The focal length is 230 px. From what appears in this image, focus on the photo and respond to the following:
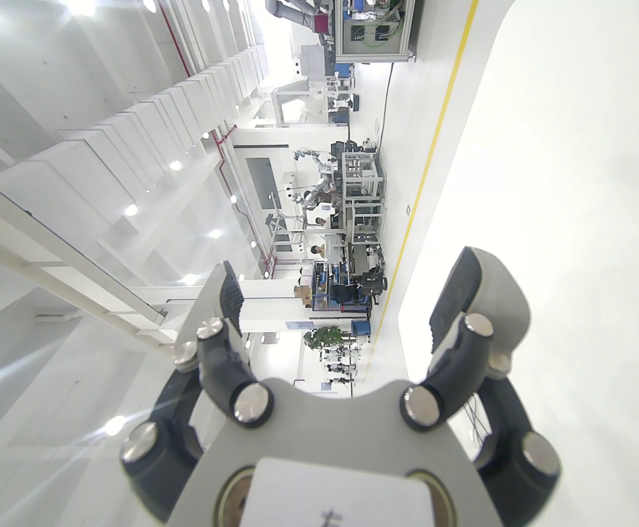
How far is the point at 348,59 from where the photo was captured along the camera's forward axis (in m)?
2.608

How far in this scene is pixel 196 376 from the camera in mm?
76

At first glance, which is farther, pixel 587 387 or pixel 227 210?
pixel 227 210

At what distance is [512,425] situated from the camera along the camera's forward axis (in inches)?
2.60

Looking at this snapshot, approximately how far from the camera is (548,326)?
271 mm

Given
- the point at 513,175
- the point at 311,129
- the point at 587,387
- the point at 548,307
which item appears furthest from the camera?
the point at 311,129

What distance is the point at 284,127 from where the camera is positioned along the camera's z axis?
6393 mm

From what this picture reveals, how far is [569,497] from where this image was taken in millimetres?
242

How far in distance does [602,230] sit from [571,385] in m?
0.170

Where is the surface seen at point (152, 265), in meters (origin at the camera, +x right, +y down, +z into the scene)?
(-4.024, 0.403, 4.785)

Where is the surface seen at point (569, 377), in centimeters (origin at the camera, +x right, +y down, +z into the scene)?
(25.7, 14.5, 24.6)

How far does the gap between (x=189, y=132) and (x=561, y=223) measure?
5.306 m

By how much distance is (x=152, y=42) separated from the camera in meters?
3.876

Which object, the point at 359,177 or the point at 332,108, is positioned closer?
the point at 359,177

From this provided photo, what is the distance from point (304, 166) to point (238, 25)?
3.498m

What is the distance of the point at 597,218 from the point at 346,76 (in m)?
7.189

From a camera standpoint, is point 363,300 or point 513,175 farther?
point 363,300

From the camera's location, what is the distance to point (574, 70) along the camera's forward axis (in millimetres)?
236

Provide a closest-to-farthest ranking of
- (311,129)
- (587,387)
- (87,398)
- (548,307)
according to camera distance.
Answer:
(587,387)
(548,307)
(87,398)
(311,129)

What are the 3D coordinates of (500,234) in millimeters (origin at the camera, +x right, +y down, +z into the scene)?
(256, -19, 350)

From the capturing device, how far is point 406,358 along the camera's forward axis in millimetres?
865

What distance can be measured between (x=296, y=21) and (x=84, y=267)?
478.8 centimetres

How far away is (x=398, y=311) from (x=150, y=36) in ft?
20.660
